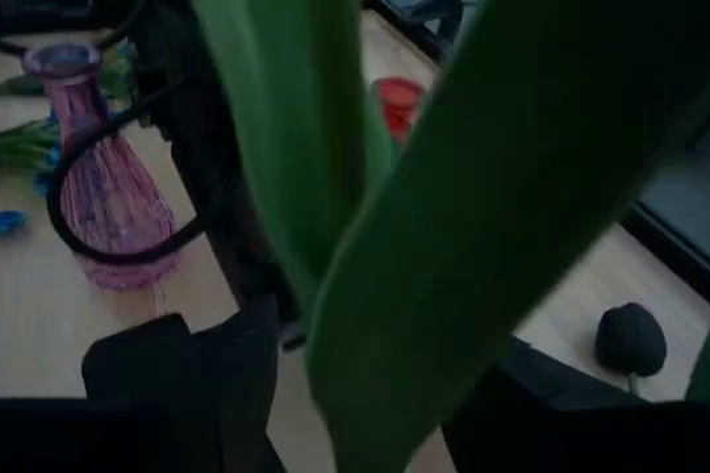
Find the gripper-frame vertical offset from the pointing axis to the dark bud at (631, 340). Down 9.0 centimetres
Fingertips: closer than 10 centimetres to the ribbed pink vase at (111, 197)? No
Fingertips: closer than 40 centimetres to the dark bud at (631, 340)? Yes
